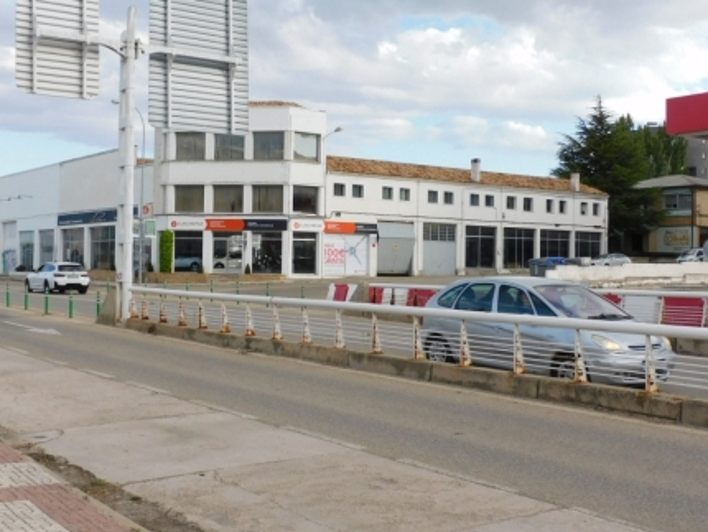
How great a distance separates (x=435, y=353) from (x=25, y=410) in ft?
20.4

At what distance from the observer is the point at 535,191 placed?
74997 millimetres

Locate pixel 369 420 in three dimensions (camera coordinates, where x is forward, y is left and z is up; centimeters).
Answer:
(1102, -18, -176)

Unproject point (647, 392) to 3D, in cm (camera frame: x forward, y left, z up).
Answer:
(1116, -337, -145)

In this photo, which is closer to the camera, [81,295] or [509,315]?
[509,315]

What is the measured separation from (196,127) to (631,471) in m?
19.6

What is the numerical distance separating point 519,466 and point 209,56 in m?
19.0

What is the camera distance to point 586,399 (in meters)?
11.9

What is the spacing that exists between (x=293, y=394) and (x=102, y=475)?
16.4 feet

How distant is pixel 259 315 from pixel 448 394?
867 cm

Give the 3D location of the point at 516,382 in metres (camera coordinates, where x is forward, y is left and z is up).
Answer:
(12.82, -2.14, -1.54)

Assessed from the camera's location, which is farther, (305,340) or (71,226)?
(71,226)

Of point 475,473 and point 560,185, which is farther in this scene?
point 560,185

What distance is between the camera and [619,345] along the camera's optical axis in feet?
40.9

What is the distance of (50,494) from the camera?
7.41m

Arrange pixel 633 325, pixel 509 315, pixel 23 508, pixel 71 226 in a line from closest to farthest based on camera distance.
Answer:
pixel 23 508, pixel 633 325, pixel 509 315, pixel 71 226

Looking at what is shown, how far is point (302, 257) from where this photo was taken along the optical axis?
201 ft

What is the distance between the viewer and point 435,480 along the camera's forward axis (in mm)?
8002

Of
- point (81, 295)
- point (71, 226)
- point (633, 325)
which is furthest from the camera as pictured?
point (71, 226)

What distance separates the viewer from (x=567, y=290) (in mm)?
14133

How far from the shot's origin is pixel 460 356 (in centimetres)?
1427

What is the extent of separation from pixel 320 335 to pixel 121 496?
11.1 meters

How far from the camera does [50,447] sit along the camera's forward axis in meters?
9.59
